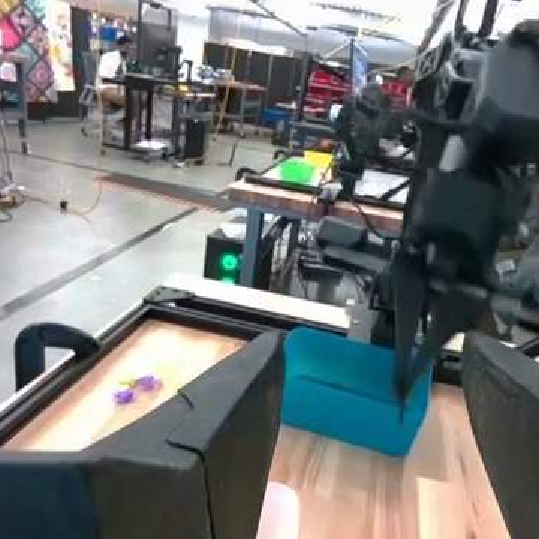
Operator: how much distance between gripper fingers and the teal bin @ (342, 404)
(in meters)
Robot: Around 0.440 meters, I'd say.
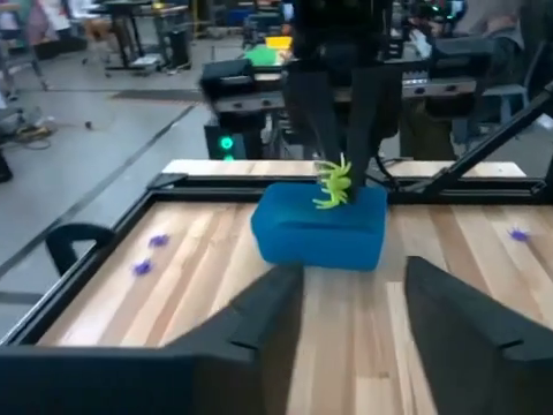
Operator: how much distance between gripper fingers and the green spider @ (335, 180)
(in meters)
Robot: Around 0.103 meters, I'd say.
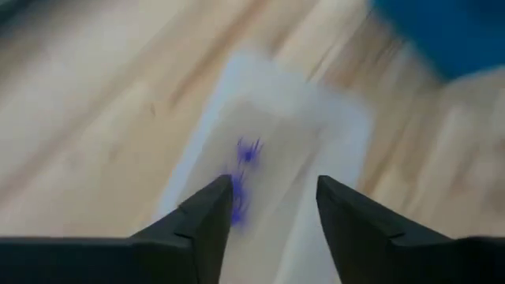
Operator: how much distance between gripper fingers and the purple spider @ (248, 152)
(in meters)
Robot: Around 0.137 meters, I'd say.
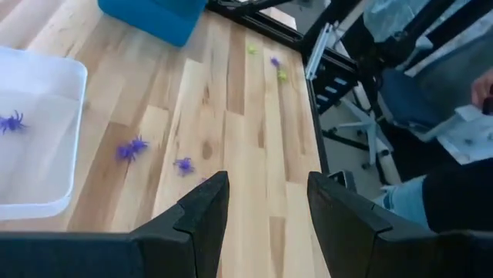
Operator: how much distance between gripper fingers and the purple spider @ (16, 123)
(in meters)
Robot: Around 0.356 meters, I'd say.
